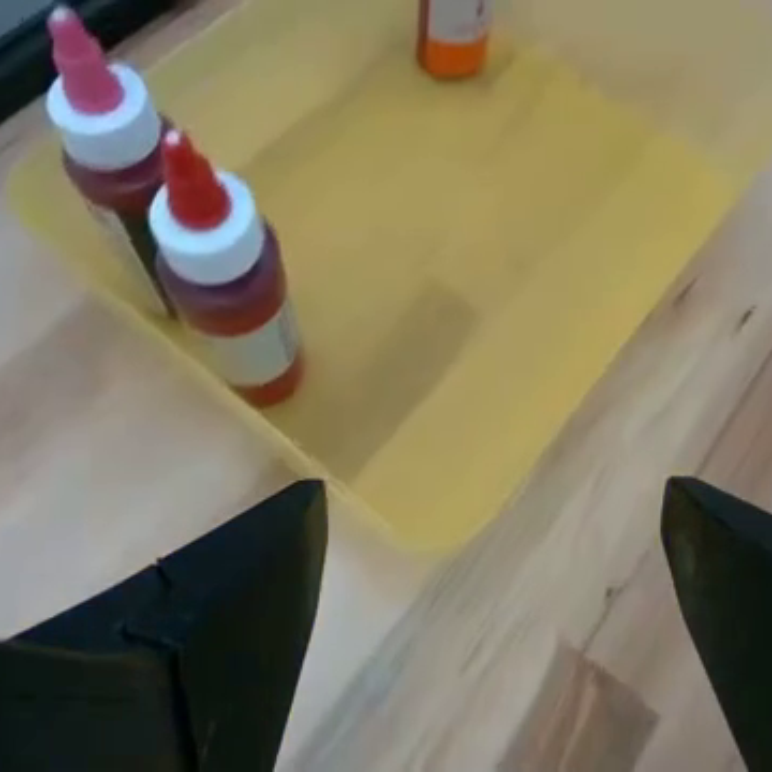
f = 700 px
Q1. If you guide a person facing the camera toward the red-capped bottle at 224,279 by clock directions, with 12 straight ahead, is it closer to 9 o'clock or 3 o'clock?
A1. 3 o'clock

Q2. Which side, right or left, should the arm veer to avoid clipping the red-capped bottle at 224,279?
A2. right

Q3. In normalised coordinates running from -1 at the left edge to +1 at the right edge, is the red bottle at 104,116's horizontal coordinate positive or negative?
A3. negative

